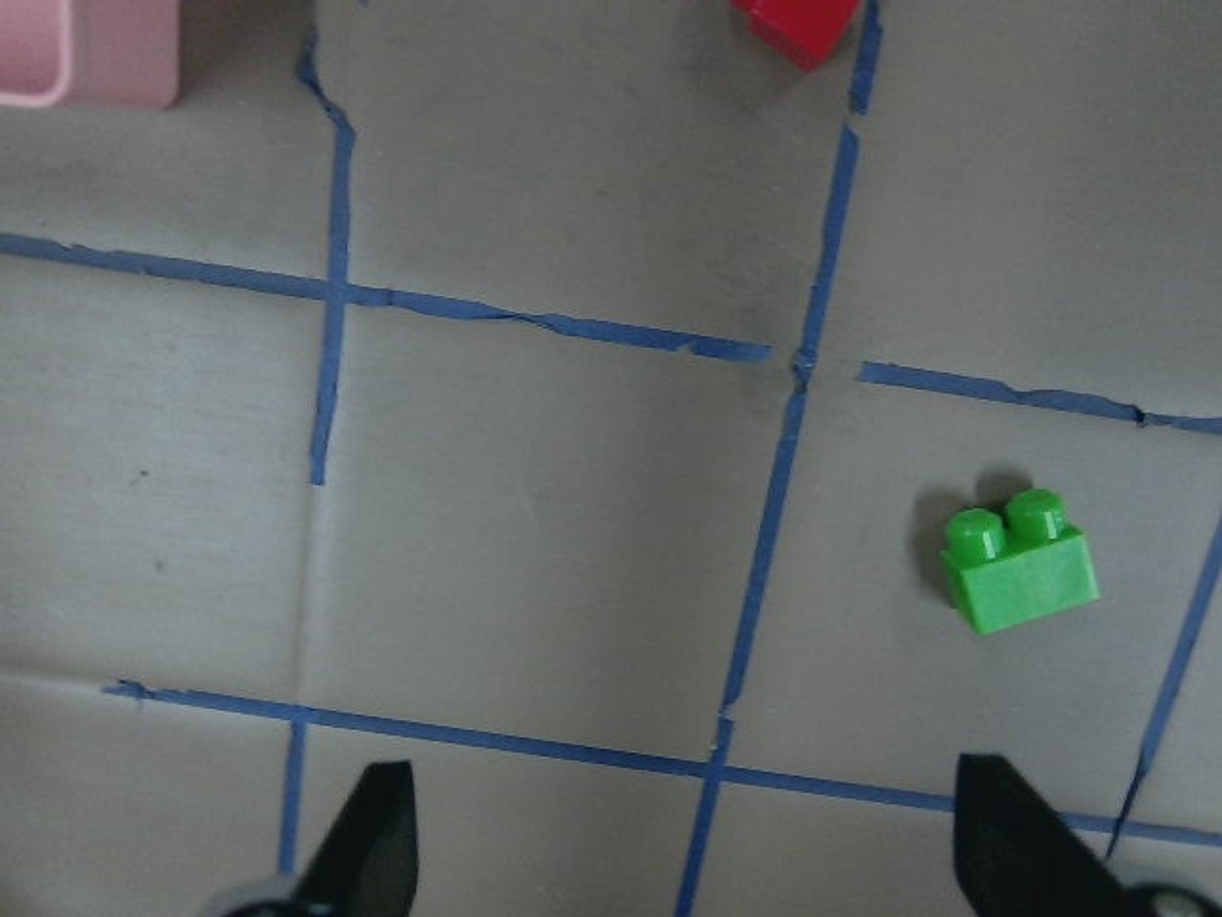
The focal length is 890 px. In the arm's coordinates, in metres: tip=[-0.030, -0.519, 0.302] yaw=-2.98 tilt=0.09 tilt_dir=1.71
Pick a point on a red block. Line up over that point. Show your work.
Red block: at (804, 29)
Going straight down, the gripper lands at: (643, 462)
Error right in the image: about 0.071 m
Error up in the image: about 0.194 m
Image right, in the arm's axes = (cos(yaw), sin(yaw)) = (cos(-2.98), sin(-2.98)) = (-0.987, -0.161)
Image up, in the arm's axes = (-sin(yaw), cos(yaw)) = (0.161, -0.987)
Move = error right * image right + error up * image up = 0.071 * (-0.987, -0.161) + 0.194 * (0.161, -0.987) = (-0.039, -0.203) m
New position = tip + move = (-0.030, -0.519) + (-0.039, -0.203) = (-0.069, -0.722) m
Distance to move = sqrt((-0.039)^2 + (-0.203)^2) = 0.207 m
Lined up already (within 0.02 m)? 0.207 >= 0.02, so no
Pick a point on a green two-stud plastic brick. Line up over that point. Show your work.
Green two-stud plastic brick: at (1020, 572)
Going straight down, the gripper lands at: (643, 462)
Error right in the image: about 0.185 m
Error up in the image: about -0.053 m
Image right, in the arm's axes = (cos(yaw), sin(yaw)) = (cos(-2.98), sin(-2.98)) = (-0.987, -0.161)
Image up, in the arm's axes = (-sin(yaw), cos(yaw)) = (0.161, -0.987)
Move = error right * image right + error up * image up = 0.185 * (-0.987, -0.161) + (-0.053) * (0.161, -0.987) = (-0.191, 0.023) m
New position = tip + move = (-0.030, -0.519) + (-0.191, 0.023) = (-0.221, -0.496) m
Distance to move = sqrt((-0.191)^2 + 0.023^2) = 0.192 m
Lined up already (within 0.02 m)? 0.192 >= 0.02, so no
